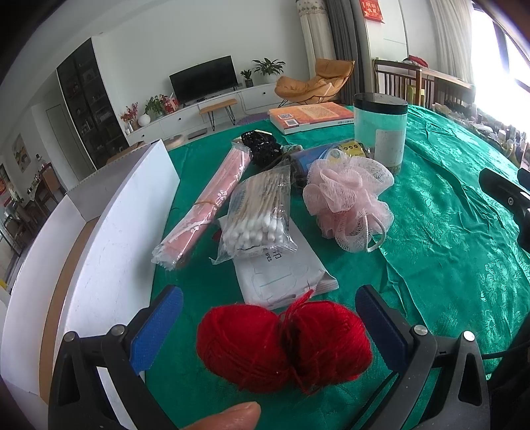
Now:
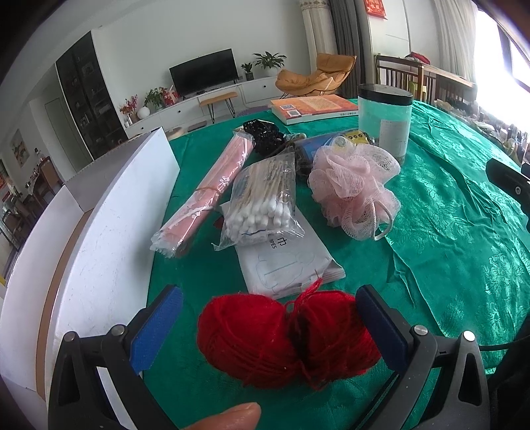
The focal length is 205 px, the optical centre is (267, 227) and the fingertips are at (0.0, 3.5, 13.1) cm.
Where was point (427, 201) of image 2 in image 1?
[422, 210]
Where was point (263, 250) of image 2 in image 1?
[259, 263]
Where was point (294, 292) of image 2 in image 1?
[288, 303]
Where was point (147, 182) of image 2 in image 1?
[147, 195]
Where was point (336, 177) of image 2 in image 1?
[328, 192]
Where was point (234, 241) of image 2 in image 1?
[230, 255]
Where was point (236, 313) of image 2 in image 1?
[232, 322]
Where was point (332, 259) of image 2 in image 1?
[326, 271]
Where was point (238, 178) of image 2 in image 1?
[235, 192]
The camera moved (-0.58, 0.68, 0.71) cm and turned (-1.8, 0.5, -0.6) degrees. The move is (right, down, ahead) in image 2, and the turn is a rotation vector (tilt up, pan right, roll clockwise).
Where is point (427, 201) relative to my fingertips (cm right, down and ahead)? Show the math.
In image 1: (422, 210)
Lens distortion: too large to triangulate
Depth by eye: about 20.0 cm
Right of the camera: about 20.3 cm
Down from the camera: about -3.3 cm
Offset = (right, down, depth) - fingertips = (20.3, -3.3, 20.0) - (0.0, 3.5, 13.1) = (20.3, -6.8, 6.9) cm
Between the fingers? no
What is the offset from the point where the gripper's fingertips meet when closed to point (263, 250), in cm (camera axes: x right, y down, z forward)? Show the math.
In image 1: (259, 263)
Lens distortion: small
Without the rotation = (259, 263) rotated by (1.8, -0.5, 0.6) degrees = (257, 256)
Disparity in x = 257 - 263 = -6 px, too small to triangulate
Depth by eye: about 17.1 cm
Right of the camera = (x - centre x) * depth / focal length = (263 - 267) * 17.1 / 205 = -0.3 cm
Down from the camera = (y - centre y) * depth / focal length = (250 - 227) * 17.1 / 205 = 1.9 cm
Offset = (right, down, depth) - fingertips = (-0.3, 1.9, 17.1) - (0.0, 3.5, 13.1) = (-0.3, -1.6, 4.0) cm
Between the fingers? no
